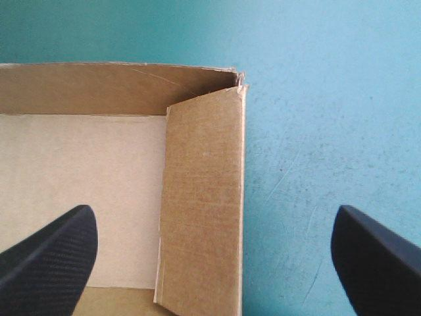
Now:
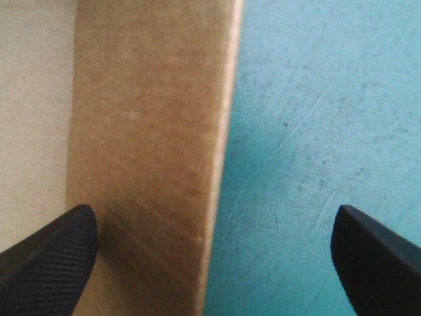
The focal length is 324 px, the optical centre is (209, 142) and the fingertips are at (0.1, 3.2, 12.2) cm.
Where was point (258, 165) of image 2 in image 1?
[268, 194]
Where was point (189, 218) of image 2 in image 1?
[234, 181]
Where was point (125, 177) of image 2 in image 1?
[202, 180]
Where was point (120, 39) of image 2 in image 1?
[196, 127]
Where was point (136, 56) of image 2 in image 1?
[205, 131]
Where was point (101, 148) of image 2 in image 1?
[187, 174]
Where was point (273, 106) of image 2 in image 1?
[272, 160]
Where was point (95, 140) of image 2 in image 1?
[183, 172]
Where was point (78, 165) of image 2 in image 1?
[171, 188]
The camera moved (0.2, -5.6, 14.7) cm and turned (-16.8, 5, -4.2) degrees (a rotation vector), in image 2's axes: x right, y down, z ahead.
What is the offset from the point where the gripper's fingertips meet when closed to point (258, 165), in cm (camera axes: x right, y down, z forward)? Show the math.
Same point in image 1: (268, 194)
Lens distortion: small
Without the rotation = (268, 194) rotated by (16.8, -5, 4.2) degrees = (238, 101)
Shift in y = 101 − 165 = -64 px
Pixels from centre = 101 − 142 = -41 px
Depth = (focal length × move down − pixels from centre × move ahead) / shift = (324 × (-5.6) − (-41) × 14.7) / (-64) = (-1814.4 − (-602.7)) / (-64) = -1211.7 / (-64) = 18.9 cm
Right of the camera = (x − centre x) × depth / focal length = (258 − 209) × 18.9 / 324 = 2.9 cm
Down from the camera = (y − centre y) × depth / focal length = (165 − 142) × 18.9 / 324 = 1.3 cm
Offset = (right, down, depth) − fingertips = (2.9, 1.3, 18.9) − (0.1, 3.2, 12.2) = (2.8, -1.9, 6.7) cm
Between the fingers? no
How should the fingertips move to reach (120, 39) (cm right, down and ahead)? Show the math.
Same point in image 1: (196, 127)
Lens distortion: small
Without the rotation = (196, 127) rotated by (16.8, -5, 4.2) degrees = (171, 25)
Shift in x = 171 − 120 = 51 px
Pixels from centre = 171 − 209 = -38 px
Depth = (focal length × move right − pixels from centre × move ahead) / shift = (324 × 0.2 − (-38) × 14.7) / 51 = (64.8 − (-558.6)) / 51 = 623.4 / 51 = 12.2 cm
Right of the camera = (x − centre x) × depth / focal length = (120 − 209) × 12.2 / 324 = -3.4 cm
Down from the camera = (y − centre y) × depth / focal length = (39 − 142) × 12.2 / 324 = -3.9 cm
Offset = (right, down, depth) − fingertips = (-3.4, -3.9, 12.2) − (0.1, 3.2, 12.2) = (-3.5, -7.1, 0.0) cm
Between the fingers? no
